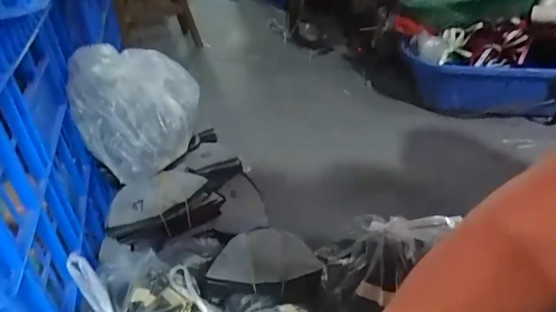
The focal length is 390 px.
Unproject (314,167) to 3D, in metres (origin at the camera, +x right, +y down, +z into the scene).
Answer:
(0.158, 0.048, 1.694)

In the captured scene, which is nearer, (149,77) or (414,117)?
(149,77)

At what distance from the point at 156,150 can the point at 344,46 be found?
942 mm

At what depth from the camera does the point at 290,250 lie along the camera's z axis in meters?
0.585

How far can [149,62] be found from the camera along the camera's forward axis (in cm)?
69.3

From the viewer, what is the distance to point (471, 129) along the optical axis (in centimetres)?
94.1

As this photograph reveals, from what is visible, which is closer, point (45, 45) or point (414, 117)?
point (45, 45)

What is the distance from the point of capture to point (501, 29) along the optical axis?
0.859m

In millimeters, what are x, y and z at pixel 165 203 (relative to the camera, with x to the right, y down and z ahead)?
(-178, 75, 627)

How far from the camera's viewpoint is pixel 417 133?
0.931 m

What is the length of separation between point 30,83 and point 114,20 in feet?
2.620

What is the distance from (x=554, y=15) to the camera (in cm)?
81.9

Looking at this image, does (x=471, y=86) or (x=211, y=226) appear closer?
(x=211, y=226)

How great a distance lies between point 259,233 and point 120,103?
0.304m

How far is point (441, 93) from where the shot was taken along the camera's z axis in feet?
3.117

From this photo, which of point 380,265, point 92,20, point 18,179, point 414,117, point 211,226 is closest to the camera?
point 18,179

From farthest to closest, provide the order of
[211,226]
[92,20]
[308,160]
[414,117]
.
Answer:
[308,160] → [414,117] → [92,20] → [211,226]

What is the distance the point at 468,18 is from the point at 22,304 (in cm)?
94.8

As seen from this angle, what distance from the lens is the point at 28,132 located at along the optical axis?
1.445 ft

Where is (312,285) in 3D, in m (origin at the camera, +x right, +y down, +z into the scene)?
(0.049, 0.185, 0.559)

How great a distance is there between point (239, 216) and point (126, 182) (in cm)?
20.4

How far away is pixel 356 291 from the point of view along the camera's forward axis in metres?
0.543

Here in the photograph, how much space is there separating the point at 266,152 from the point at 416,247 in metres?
1.216
